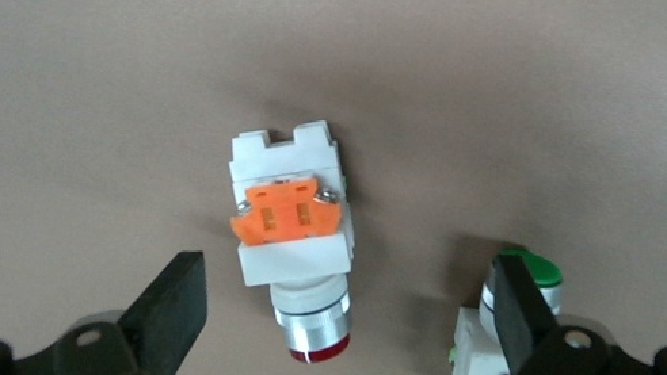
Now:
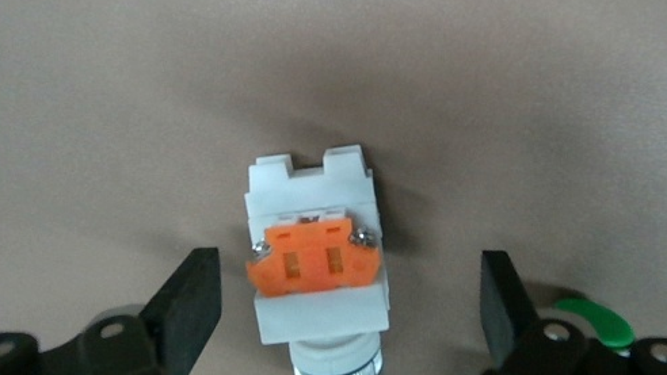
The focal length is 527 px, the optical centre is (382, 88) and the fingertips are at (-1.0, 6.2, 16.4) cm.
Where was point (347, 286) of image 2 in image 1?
[315, 236]
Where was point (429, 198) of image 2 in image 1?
[388, 166]
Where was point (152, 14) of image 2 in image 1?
[150, 15]
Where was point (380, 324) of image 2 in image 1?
[343, 267]
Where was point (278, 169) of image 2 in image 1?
[256, 142]
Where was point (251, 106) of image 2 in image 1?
[235, 90]
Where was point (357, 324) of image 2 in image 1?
[324, 267]
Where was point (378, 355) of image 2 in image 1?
[346, 295]
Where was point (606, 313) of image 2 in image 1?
[541, 261]
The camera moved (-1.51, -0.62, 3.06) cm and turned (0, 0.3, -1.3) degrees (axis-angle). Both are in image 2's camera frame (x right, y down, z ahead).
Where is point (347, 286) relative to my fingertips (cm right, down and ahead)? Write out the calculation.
Match in image 1: (315, 236)
Lens distortion: small
Without the rotation = (315, 236) rotated by (0, -0.3, 1.3) degrees = (309, 235)
Shift in y = 235 - 286 = -51 px
Pixels from centre = 235 - 88 = 147 px
Depth = (focal length · move down - pixels from centre · move ahead) / shift = (527 · (-0.62) - 147 · 3.06) / (-51) = (-326.74 - 449.82) / (-51) = -776.56 / (-51) = 15.2 cm
Right of the camera = (x - centre x) · depth / focal length = (347 - 382) · 15.2 / 527 = -1.0 cm
Down from the camera = (y - centre y) · depth / focal length = (286 - 88) · 15.2 / 527 = 5.7 cm
Offset = (right, down, depth) - fingertips = (-1.0, 5.7, 15.2) - (-1.0, 6.2, 16.4) = (0.0, -0.5, -1.2) cm
Between the fingers? yes
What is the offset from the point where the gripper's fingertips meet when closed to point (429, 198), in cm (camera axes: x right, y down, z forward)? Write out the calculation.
Match in image 1: (388, 166)
Lens distortion: small
Without the rotation = (388, 166) rotated by (0, -0.3, 1.3) degrees = (383, 166)
Shift in x = 383 - 429 = -46 px
Pixels from centre = 383 - 382 = 1 px
Depth = (focal length · move right - pixels from centre · move ahead) / shift = (527 · (-1.51) - 1 · 3.06) / (-46) = (-795.77 - 3.06) / (-46) = -798.83 / (-46) = 17.4 cm
Right of the camera = (x - centre x) · depth / focal length = (429 - 382) · 17.4 / 527 = 1.6 cm
Down from the camera = (y - centre y) · depth / focal length = (198 - 88) · 17.4 / 527 = 3.6 cm
Offset = (right, down, depth) - fingertips = (1.6, 3.6, 17.4) - (-1.0, 6.2, 16.4) = (2.6, -2.6, 1.0) cm
Between the fingers? no
